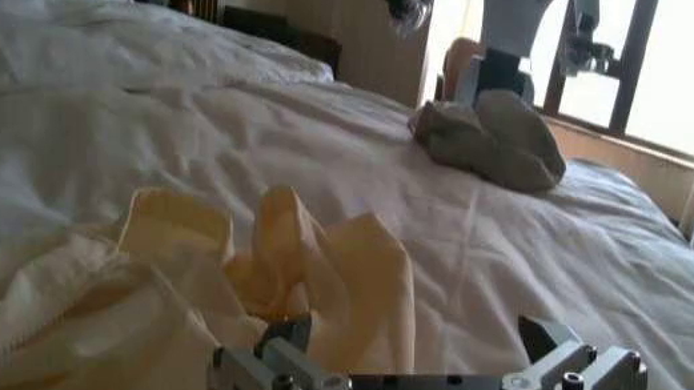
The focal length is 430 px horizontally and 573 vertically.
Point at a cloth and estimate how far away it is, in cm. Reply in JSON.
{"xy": [510, 159], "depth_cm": 86.2}
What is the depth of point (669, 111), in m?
3.922
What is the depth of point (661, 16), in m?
3.843
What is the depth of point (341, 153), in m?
0.725
